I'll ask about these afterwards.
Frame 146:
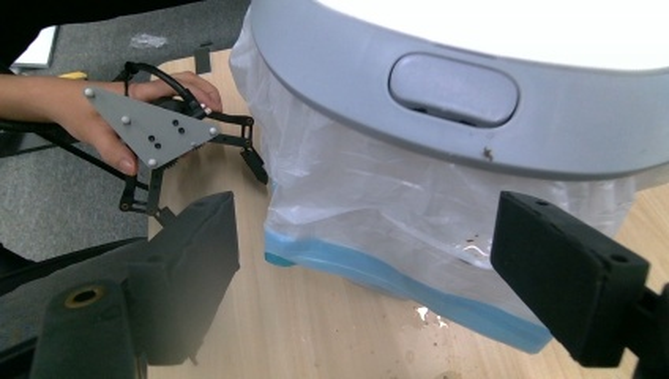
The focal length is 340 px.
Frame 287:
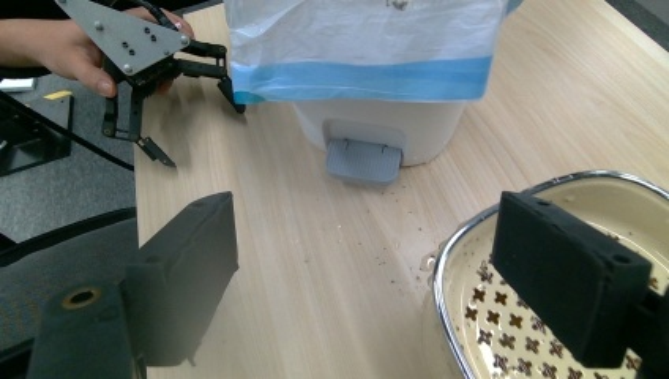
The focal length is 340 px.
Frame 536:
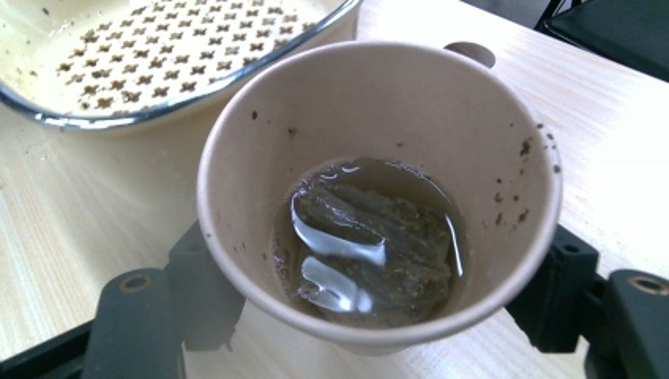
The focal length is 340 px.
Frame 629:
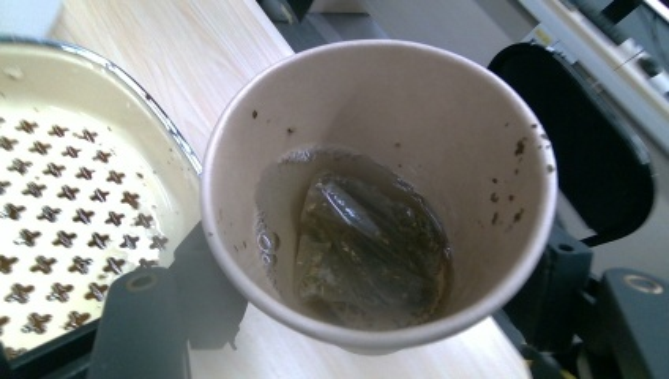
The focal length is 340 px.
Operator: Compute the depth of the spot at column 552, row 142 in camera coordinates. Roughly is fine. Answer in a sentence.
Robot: Judging by eye, the spot at column 552, row 142 is 0.71 m from the camera.
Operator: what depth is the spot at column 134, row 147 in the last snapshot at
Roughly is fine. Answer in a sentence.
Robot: The spot at column 134, row 147 in the last snapshot lies at roughly 0.16 m from the camera.
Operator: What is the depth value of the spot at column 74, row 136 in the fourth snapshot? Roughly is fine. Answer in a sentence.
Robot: The spot at column 74, row 136 in the fourth snapshot has a depth from the camera of 0.16 m.
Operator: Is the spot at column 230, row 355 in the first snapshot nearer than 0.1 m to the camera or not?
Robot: no
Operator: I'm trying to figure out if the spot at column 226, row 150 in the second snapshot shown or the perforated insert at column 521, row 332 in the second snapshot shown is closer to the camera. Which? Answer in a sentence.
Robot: From the camera's viewpoint, the closer of the spot at column 226, row 150 in the second snapshot shown and the perforated insert at column 521, row 332 in the second snapshot shown is the perforated insert at column 521, row 332 in the second snapshot shown.
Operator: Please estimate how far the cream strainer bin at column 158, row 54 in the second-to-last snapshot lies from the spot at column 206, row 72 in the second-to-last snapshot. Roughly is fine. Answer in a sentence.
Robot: The cream strainer bin at column 158, row 54 in the second-to-last snapshot and the spot at column 206, row 72 in the second-to-last snapshot sit about 0.03 m from each other.
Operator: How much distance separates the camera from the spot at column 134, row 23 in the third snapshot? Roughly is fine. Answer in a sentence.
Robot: The depth of the spot at column 134, row 23 in the third snapshot is 0.17 m.
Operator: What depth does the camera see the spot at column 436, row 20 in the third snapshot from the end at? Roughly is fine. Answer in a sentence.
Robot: The depth of the spot at column 436, row 20 in the third snapshot from the end is 0.14 m.
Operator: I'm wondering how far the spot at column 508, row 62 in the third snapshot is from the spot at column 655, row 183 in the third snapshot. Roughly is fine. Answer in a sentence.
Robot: Taking depth into account, the spot at column 655, row 183 in the third snapshot and the spot at column 508, row 62 in the third snapshot are 0.15 m apart.
